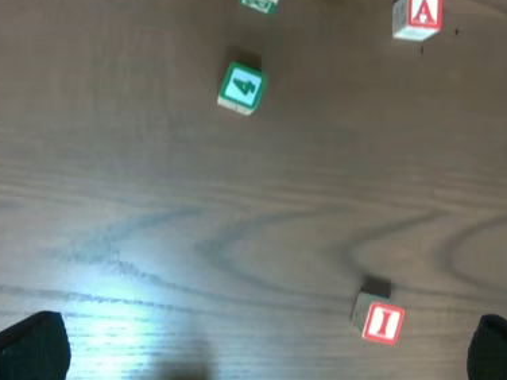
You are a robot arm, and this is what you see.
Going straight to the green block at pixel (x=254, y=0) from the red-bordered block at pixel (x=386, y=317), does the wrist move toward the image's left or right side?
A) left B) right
A
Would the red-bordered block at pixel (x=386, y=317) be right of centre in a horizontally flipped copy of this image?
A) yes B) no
B
